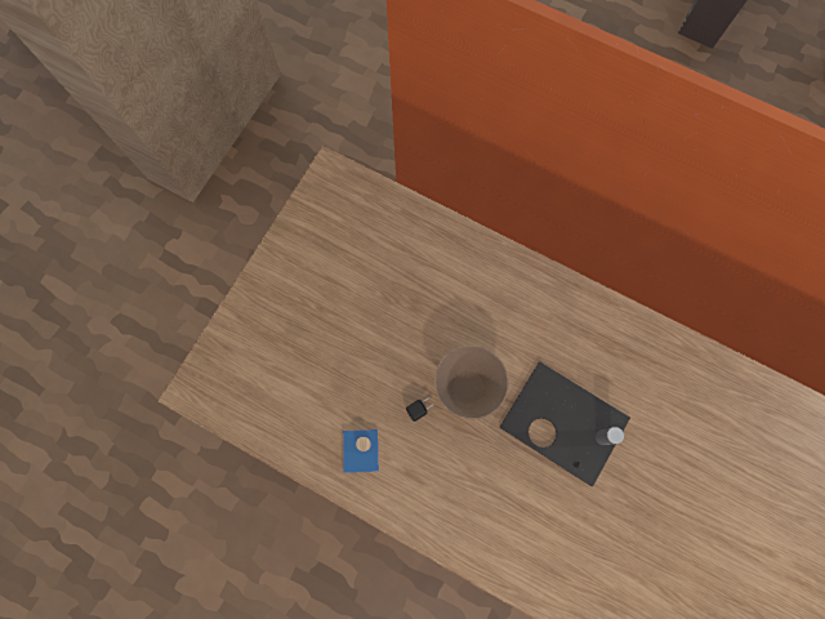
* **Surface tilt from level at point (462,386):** 0 degrees
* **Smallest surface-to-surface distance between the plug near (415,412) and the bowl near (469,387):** 2.6 centimeters
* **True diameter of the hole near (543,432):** 4.6 centimeters
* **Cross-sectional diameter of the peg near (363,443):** 2.2 centimeters
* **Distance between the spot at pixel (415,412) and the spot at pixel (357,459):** 11.9 centimeters
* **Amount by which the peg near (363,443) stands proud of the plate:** 1.8 centimeters
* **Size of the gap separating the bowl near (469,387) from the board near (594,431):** 4.2 centimeters
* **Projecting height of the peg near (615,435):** 6.3 centimeters
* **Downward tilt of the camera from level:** 75 degrees
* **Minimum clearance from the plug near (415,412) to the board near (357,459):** 5.5 centimeters
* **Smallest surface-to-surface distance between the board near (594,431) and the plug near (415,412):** 11.1 centimeters
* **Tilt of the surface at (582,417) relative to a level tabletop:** 0 degrees
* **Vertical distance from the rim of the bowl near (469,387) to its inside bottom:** 5.5 centimeters
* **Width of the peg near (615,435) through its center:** 2.4 centimeters
